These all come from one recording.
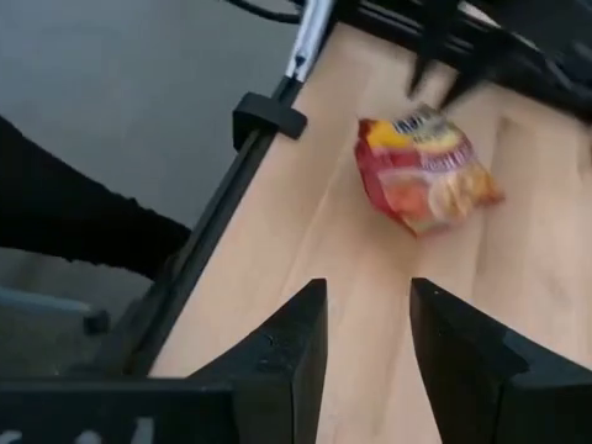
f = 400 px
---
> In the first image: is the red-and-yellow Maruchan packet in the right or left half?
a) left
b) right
b) right
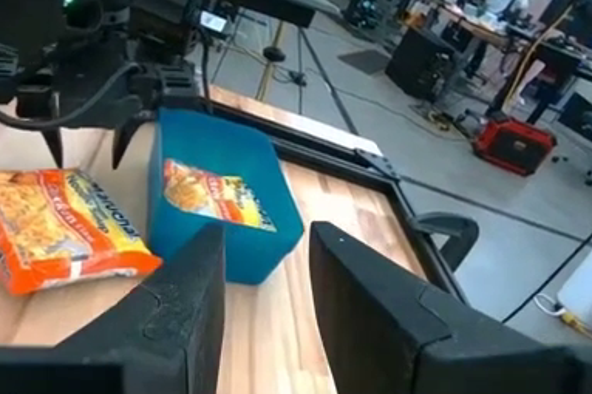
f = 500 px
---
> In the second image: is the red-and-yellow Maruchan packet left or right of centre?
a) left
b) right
a) left
